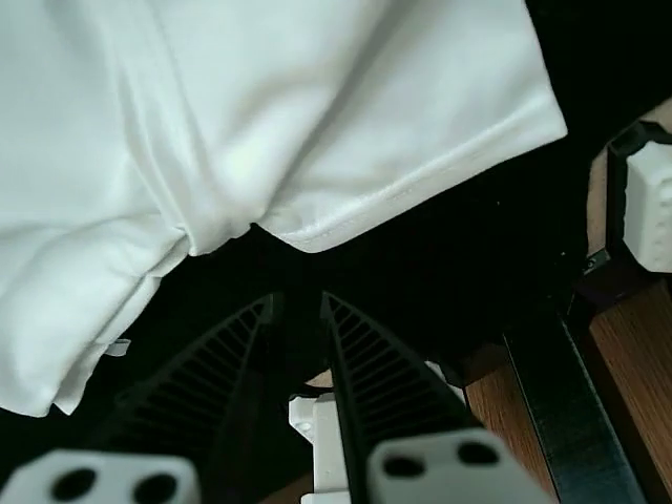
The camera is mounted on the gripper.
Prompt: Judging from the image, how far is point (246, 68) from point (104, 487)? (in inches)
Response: 4.6 inches

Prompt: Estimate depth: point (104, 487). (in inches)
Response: 2.7 inches

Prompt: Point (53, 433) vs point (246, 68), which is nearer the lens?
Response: Point (246, 68)

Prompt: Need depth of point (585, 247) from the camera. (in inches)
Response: 7.8 inches

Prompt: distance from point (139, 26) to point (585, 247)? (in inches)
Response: 7.2 inches

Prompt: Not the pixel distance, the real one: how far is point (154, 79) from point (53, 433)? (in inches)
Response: 7.9 inches

